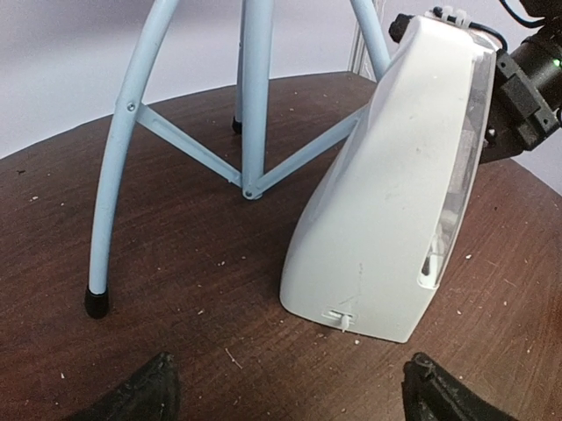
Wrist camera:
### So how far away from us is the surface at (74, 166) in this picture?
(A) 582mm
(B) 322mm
(B) 322mm

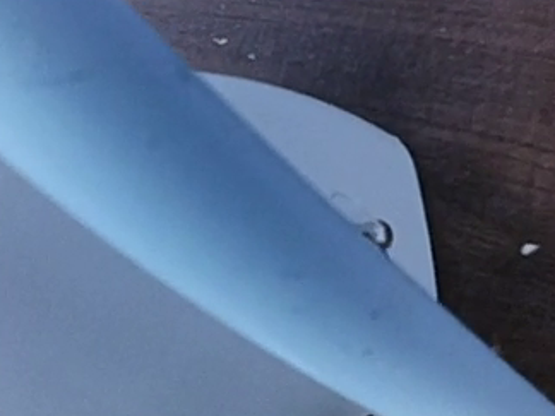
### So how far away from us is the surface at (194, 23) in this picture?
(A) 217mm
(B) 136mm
(A) 217mm

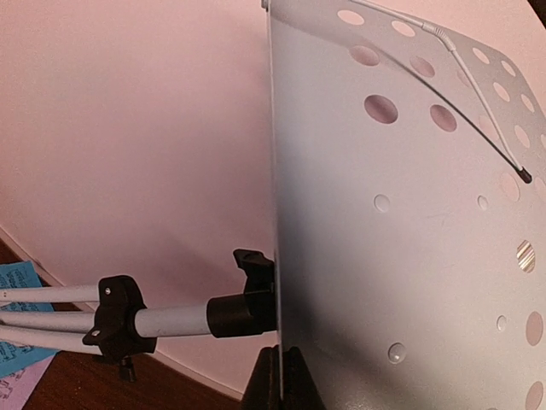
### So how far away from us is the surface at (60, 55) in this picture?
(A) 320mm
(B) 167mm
(A) 320mm

